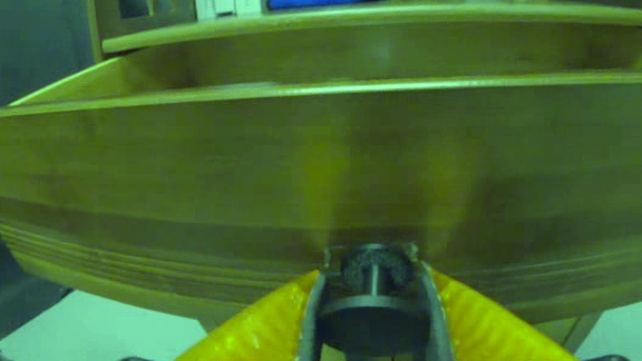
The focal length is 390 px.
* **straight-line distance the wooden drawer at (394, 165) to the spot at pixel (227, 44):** 27 cm.
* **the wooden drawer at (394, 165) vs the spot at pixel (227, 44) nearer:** The wooden drawer at (394, 165).
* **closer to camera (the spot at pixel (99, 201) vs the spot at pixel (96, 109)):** The spot at pixel (96, 109).
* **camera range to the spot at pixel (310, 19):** 26 cm.
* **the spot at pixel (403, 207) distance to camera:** 14 cm.
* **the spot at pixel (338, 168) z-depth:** 13 cm.
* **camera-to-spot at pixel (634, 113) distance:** 11 cm.
